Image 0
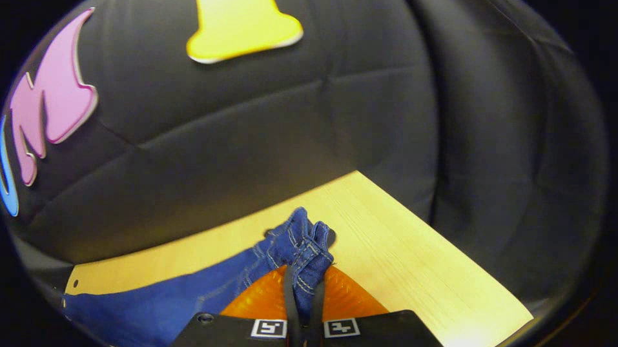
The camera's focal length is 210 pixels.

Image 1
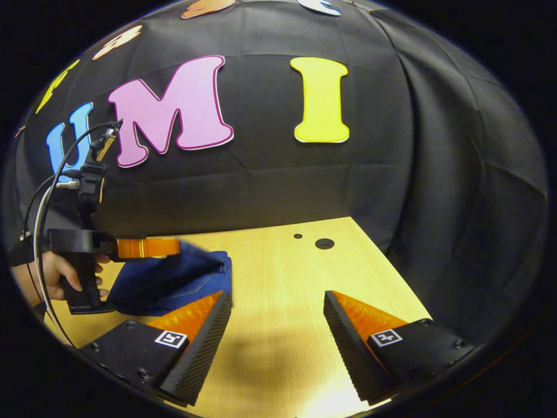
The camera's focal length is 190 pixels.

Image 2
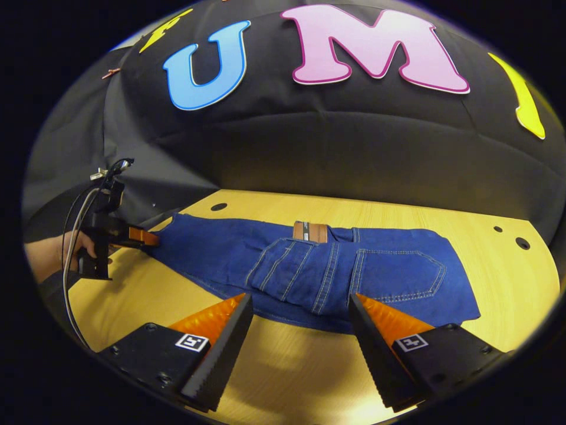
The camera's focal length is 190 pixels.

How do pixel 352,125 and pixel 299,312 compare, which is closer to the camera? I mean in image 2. pixel 299,312
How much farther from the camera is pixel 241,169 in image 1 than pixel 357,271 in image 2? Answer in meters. 0.242 m
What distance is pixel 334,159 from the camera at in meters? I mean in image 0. approx. 0.472 m
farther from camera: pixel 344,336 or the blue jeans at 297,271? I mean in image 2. the blue jeans at 297,271
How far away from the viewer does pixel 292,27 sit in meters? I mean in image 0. approx. 0.284 m
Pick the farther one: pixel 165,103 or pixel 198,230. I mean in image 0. pixel 198,230
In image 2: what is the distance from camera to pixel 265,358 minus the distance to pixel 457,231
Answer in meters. approx. -0.121 m
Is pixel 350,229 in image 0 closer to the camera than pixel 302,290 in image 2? no
